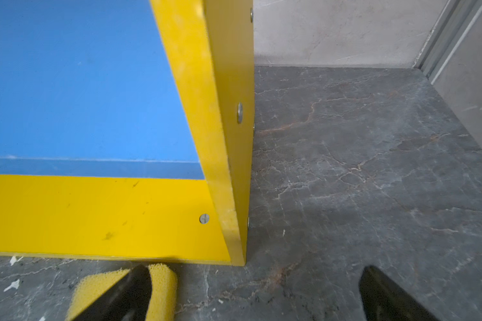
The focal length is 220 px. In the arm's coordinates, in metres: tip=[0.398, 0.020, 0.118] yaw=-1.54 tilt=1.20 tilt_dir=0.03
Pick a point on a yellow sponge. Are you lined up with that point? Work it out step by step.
Yellow sponge: pixel (93, 285)
Going straight down, the gripper lands at: (259, 314)
Gap right in the image ~ -0.129 m
Gap up in the image ~ 0.013 m
Image right, in the arm's axes = (cos(yaw), sin(yaw)) = (cos(-1.54), sin(-1.54)) = (0.031, -1.000)
Image up, in the arm's axes = (-sin(yaw), cos(yaw)) = (1.000, 0.031)
Move = gap right * image right + gap up * image up = -0.129 * (0.031, -1.000) + 0.013 * (1.000, 0.031) = (0.009, 0.129) m
New position = tip + move = (0.398, 0.020) + (0.009, 0.129) = (0.407, 0.149) m
Distance to move = sqrt(0.009**2 + 0.129**2) = 0.129 m
Lined up (within 0.02 m)? 0.129 >= 0.02, so no
